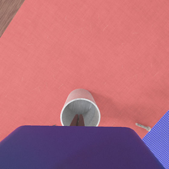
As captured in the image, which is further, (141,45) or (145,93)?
(145,93)

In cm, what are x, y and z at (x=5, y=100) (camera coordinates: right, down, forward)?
(-24.2, 5.1, 28.5)

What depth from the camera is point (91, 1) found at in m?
0.258

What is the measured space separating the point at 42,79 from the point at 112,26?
0.259 m

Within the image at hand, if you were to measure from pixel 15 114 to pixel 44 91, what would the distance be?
0.122m

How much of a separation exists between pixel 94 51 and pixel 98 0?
135 millimetres

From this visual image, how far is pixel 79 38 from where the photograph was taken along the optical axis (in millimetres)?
270

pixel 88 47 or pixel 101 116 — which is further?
pixel 101 116

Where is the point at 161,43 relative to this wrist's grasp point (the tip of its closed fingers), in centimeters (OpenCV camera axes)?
(24.5, -17.8, 13.5)

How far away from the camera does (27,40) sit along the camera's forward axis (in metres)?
0.264

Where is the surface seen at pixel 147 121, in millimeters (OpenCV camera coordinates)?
(219, 127, 322)

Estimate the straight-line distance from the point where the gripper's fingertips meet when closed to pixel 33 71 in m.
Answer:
0.212

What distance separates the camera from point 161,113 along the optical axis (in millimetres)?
320

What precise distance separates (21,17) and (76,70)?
20.6cm

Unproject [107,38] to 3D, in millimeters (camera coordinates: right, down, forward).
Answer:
(67, -136, 274)

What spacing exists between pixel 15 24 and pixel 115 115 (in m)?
0.405

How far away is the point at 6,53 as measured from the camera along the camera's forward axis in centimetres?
26.6

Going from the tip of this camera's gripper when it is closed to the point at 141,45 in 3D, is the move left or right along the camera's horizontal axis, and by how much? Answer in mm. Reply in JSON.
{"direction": "right", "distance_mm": 183}

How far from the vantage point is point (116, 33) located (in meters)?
0.273

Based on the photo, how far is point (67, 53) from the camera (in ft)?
0.900

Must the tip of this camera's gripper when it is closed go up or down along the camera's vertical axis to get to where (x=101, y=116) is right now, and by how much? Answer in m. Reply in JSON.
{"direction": "down", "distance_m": 0.054}

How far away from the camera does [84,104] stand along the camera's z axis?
296 mm

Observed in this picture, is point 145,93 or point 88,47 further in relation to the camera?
point 145,93

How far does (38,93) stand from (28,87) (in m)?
0.032

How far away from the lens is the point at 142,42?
28.1cm
